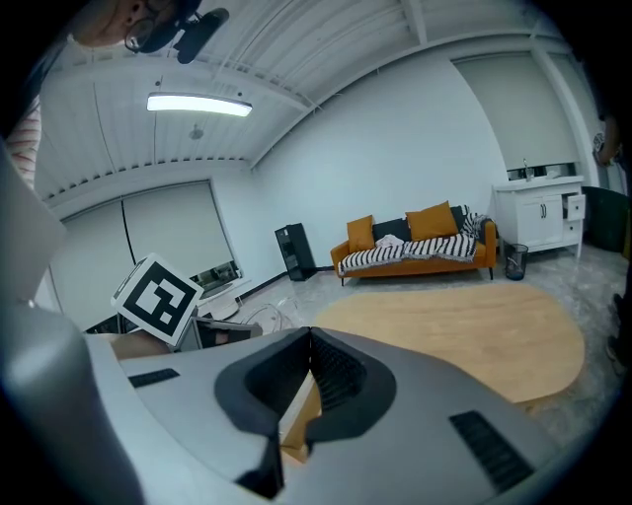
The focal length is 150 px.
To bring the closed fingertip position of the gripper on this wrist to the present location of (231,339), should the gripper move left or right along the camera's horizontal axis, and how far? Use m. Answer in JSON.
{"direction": "left", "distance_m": 0.096}

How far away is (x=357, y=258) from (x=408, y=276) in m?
0.644

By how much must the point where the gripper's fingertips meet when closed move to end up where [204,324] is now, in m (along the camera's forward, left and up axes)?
(0.027, 0.111, -0.024)

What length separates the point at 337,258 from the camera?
180.4 cm

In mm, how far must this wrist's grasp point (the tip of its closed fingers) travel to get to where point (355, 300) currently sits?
682

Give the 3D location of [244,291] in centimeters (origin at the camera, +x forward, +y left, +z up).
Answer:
(275.7, 134.4, -71.9)

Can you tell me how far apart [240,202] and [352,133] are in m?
2.421

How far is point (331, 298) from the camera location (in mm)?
1739

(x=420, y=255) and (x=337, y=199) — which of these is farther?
(x=337, y=199)

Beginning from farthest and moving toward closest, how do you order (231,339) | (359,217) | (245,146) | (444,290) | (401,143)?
(245,146), (359,217), (401,143), (444,290), (231,339)

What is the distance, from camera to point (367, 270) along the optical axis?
1.563 metres

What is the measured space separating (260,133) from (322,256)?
2.615 m

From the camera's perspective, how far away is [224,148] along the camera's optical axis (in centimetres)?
223.1

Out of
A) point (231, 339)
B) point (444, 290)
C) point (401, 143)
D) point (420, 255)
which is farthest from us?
point (401, 143)

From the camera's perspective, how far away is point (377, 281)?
5.684ft

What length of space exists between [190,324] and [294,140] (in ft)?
9.917

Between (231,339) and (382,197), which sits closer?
(231,339)

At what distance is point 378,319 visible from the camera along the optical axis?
1.737 ft

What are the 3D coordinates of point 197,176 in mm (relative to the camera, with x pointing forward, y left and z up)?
(2248, 2195, 1521)

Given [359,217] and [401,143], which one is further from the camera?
[359,217]

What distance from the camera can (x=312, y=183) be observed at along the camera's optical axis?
2369mm

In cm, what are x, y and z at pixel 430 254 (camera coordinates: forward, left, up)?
(112.5, -104.4, 0.2)

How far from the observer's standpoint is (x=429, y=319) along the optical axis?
41.7cm

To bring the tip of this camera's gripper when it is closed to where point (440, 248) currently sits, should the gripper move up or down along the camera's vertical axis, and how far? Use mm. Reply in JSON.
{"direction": "up", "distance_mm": 116}

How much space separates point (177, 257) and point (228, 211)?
129.1 cm

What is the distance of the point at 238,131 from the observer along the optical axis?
1.953 m

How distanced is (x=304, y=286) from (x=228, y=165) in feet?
9.647
